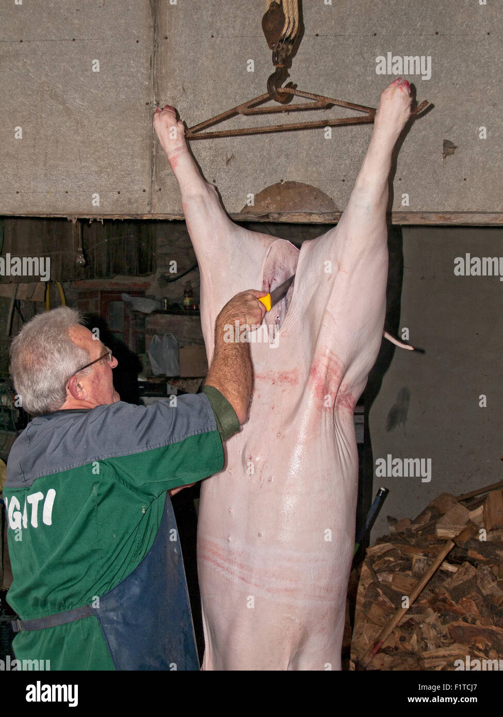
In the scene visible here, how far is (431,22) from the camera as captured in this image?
7.37ft

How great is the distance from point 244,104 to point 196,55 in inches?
14.5

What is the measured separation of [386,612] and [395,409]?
1941 millimetres

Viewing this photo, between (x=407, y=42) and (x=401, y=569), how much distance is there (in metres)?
3.95

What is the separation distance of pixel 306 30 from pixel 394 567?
4.06m

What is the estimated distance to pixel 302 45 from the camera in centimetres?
227

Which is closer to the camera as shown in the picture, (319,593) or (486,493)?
(319,593)

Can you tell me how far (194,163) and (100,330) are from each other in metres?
3.44

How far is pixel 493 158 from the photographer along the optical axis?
2295mm

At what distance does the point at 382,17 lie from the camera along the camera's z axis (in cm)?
226

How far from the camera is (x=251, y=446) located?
2.00 m

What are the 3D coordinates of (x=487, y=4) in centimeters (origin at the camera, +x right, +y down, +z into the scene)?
(95, -143, 224)

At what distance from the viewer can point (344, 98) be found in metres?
2.27

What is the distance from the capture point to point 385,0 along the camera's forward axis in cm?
225

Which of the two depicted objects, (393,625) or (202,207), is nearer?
(202,207)

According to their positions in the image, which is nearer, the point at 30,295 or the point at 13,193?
the point at 13,193

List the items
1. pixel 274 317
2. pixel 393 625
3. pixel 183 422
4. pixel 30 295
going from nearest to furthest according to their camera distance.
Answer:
pixel 183 422 < pixel 274 317 < pixel 393 625 < pixel 30 295

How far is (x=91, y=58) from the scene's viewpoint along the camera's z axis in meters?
2.37

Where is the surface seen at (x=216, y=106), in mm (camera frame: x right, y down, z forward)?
(-147, -1057, 2332)

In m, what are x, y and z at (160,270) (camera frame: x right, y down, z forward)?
(-1.00, -0.98, 6.14)

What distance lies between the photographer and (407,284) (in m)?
5.48

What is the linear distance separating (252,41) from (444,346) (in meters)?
3.90

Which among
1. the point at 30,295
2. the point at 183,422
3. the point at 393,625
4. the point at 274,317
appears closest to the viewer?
the point at 183,422
